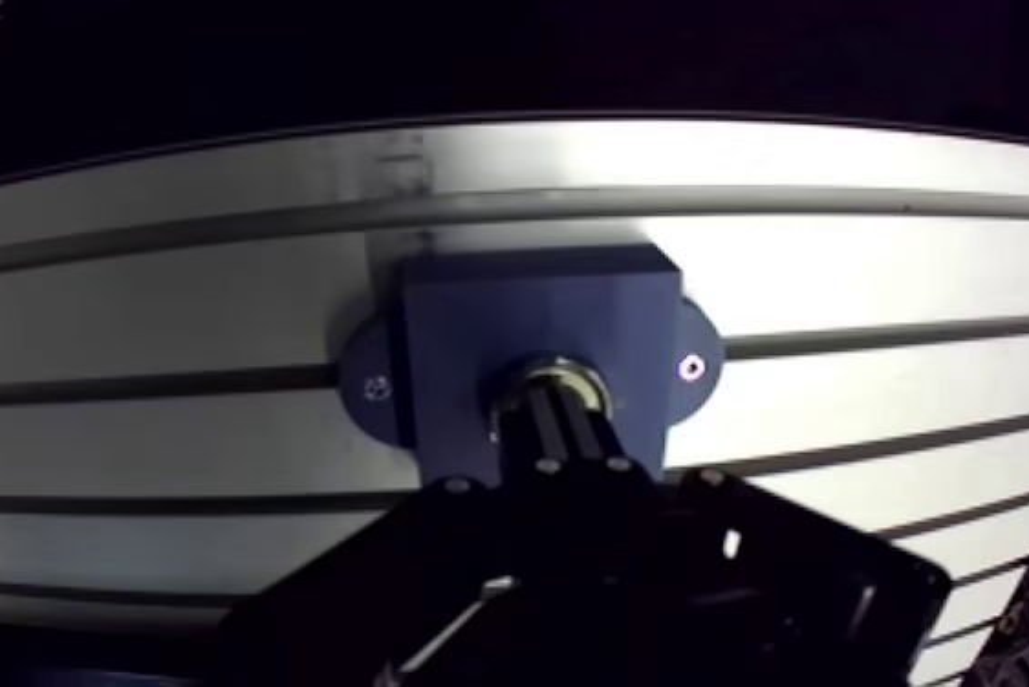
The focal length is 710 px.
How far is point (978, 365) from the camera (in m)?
0.218
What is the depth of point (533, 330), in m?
0.185
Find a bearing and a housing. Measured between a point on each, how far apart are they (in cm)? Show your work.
Bearing: pixel (564, 370), depth ≈ 18.2 cm
Housing: pixel (533, 306), depth ≈ 18.3 cm
Offset in the image plane ≈ 1.9 cm
Depth offset = 18.3 - 18.2 = 0.1 cm
Straight-line distance = √(offset in the image plane² + depth offset²) = √(1.9² + 0.1²) = 1.9 cm
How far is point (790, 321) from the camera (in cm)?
21.0
